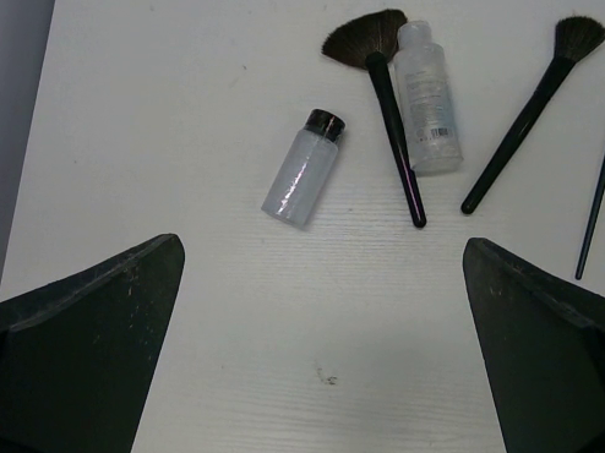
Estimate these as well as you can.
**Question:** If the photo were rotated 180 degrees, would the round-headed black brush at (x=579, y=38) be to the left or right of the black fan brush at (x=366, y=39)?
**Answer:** left

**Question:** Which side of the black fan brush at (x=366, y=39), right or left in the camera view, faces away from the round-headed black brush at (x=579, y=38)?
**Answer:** left

